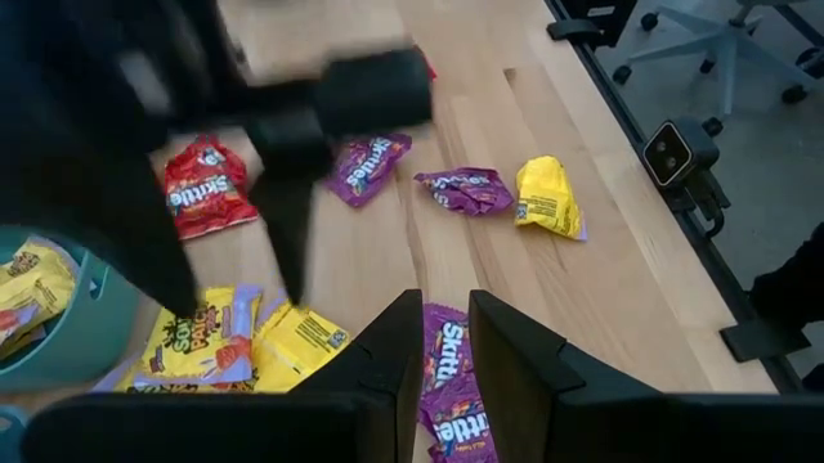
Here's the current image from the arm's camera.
Distance from the claw tips to the yellow candy packet at x=547, y=206 is estimated at 256 mm.
Distance from the claw tips to the purple packet at x=468, y=188 is estimated at 261 mm.
Distance from the claw tips to the yellow Sour Patch packet at x=299, y=341 is estimated at 217 mm.
